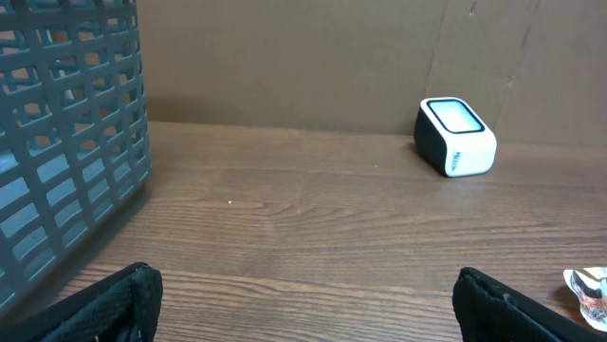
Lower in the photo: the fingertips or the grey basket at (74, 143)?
the fingertips
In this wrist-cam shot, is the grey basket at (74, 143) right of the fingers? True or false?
false
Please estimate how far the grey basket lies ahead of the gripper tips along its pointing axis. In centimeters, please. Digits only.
16.6
